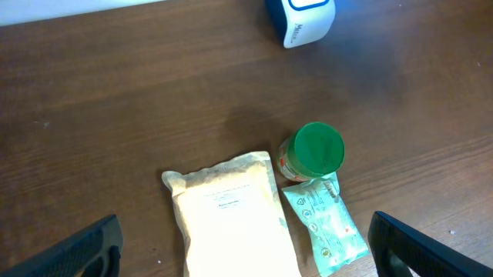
**Which would a vertical shutter slit moving right-to-left across the frame expose first, the packet at (228, 208) or the teal pouch? Answer in JSON.**
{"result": "the teal pouch"}

**To approach the packet at (228, 208) from the side away from the teal pouch, do I come in from the right or left, in the camera view? Answer in JSON.**
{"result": "left"}

